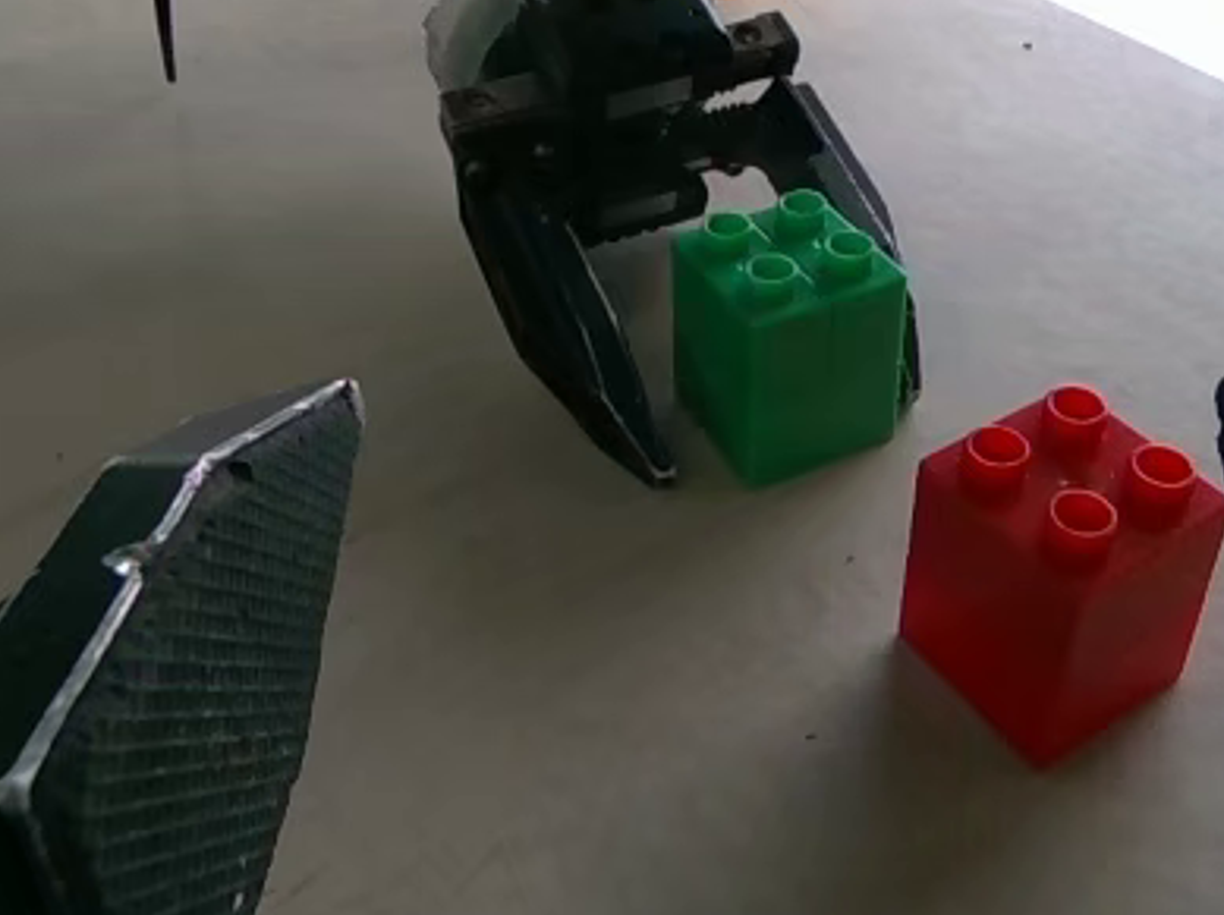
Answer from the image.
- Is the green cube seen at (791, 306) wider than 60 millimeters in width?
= nope
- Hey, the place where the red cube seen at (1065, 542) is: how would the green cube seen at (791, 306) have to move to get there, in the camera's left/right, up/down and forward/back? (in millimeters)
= 31 right; 29 down; 49 back
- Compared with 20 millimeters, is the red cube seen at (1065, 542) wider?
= yep
